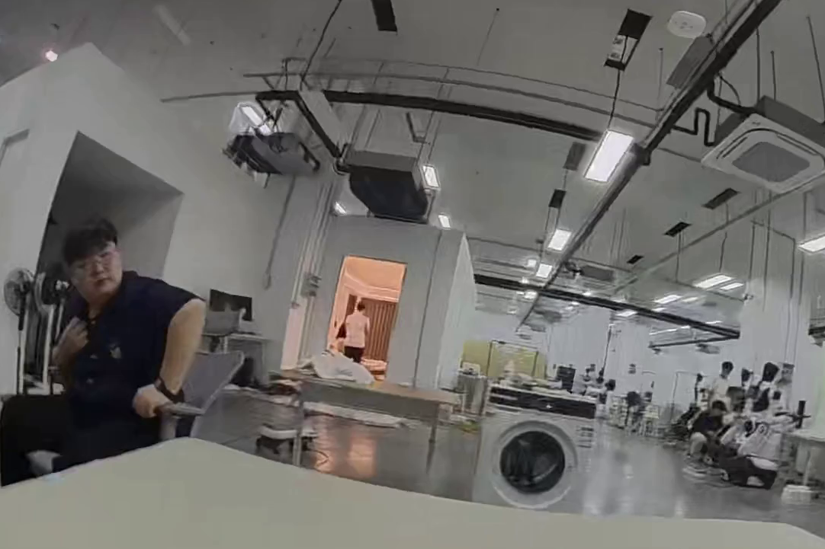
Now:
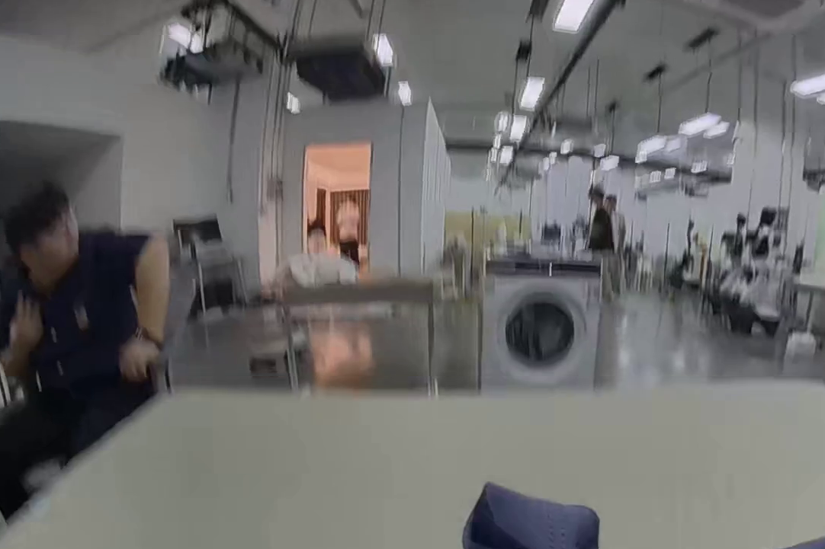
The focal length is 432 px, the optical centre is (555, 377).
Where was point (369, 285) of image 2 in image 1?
[382, 392]
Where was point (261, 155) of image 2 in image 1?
[302, 251]
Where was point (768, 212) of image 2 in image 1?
[771, 367]
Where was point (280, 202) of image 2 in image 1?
[312, 298]
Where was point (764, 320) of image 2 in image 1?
[761, 471]
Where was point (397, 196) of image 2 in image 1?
[422, 316]
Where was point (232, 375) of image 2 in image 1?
[238, 444]
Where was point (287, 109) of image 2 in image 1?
[334, 213]
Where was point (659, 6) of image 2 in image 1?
[680, 167]
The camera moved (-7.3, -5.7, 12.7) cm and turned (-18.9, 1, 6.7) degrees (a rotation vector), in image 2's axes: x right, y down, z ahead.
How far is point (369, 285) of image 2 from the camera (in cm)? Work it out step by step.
Match in image 1: (382, 392)
Lens distortion: too large to triangulate
Estimated depth ~ 185.7 cm
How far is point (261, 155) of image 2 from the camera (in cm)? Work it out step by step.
Match in image 1: (302, 251)
Lens distortion: too large to triangulate
Estimated depth ~ 476.5 cm
